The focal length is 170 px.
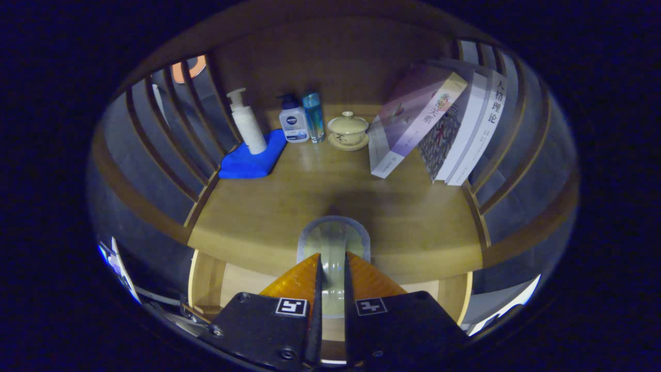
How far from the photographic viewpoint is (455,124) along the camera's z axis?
0.165 meters

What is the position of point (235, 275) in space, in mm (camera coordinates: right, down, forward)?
(-151, 151, 183)

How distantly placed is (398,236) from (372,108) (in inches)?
11.48

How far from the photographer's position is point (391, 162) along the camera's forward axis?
0.244 m

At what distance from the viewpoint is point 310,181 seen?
0.296 m

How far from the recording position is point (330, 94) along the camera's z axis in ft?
0.965

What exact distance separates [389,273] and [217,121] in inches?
18.91

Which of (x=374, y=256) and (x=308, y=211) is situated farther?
(x=308, y=211)

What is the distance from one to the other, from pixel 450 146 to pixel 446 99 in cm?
8.7

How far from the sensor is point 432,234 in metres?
0.206

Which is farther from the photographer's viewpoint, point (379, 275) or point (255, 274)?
point (255, 274)

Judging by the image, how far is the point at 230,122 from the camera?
12.95 inches

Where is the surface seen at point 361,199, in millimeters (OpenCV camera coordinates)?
(42, 20, 261)

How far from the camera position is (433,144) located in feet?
0.816

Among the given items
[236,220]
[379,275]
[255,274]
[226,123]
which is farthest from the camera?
[226,123]

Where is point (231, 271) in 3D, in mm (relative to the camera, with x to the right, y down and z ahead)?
(-160, 148, 187)

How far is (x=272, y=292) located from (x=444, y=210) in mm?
267

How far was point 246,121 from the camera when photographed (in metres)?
0.282

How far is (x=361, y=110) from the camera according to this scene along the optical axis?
0.320m

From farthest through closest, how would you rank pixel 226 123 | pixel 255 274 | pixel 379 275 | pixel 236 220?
pixel 226 123 → pixel 236 220 → pixel 255 274 → pixel 379 275

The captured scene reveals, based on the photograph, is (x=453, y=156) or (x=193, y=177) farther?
(x=193, y=177)

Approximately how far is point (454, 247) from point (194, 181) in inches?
19.53

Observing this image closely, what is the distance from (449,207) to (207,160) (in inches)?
19.34
